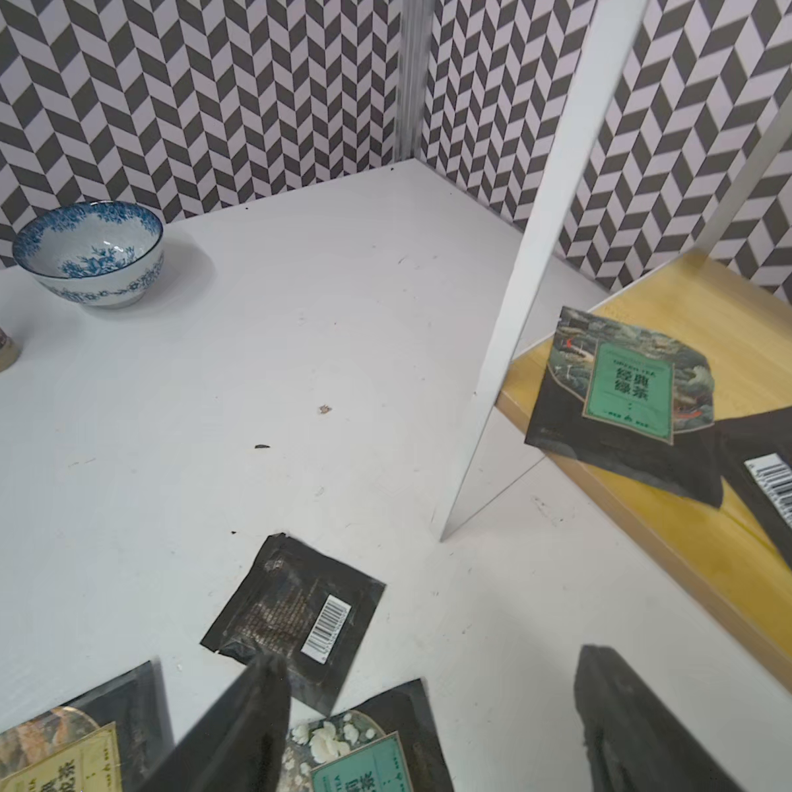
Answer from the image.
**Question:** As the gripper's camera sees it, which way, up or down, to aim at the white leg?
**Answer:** up

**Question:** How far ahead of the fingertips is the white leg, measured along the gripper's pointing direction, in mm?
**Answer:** 77 mm

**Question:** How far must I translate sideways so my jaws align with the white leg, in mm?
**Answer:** 43 mm right

